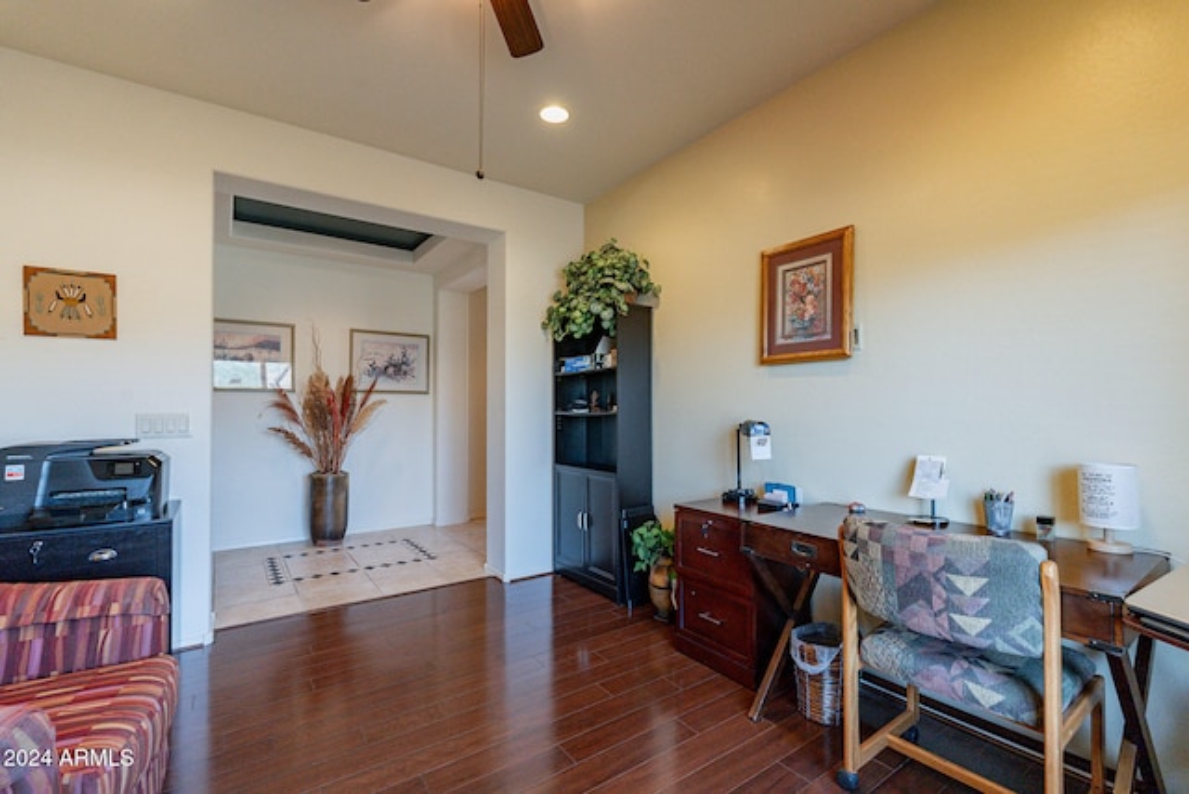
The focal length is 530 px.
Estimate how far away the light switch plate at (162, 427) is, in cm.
269.3
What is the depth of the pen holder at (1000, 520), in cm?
190.0
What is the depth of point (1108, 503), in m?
1.664
